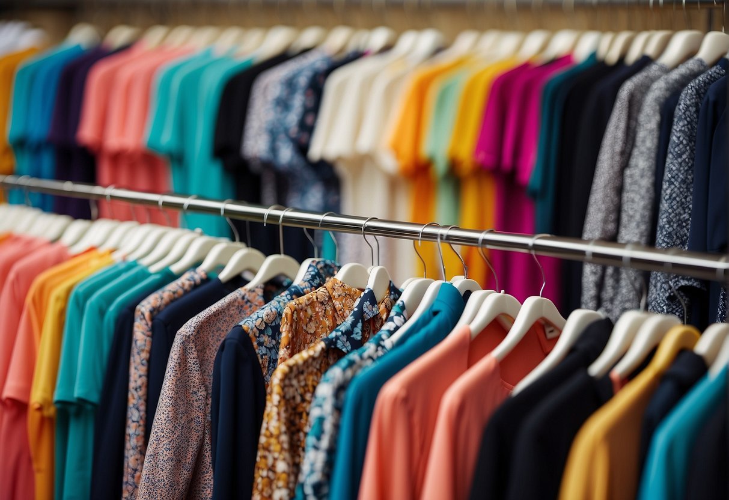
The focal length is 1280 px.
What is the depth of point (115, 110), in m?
3.70
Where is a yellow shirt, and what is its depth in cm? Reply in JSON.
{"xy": [468, 167], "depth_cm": 320.6}
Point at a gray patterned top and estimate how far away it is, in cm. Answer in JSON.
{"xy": [642, 187], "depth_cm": 286.6}
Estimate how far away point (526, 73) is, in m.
3.18
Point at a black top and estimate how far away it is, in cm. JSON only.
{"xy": [584, 161], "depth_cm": 299.4}
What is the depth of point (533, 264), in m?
3.13
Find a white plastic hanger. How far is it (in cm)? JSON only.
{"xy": [530, 316], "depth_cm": 218.9}
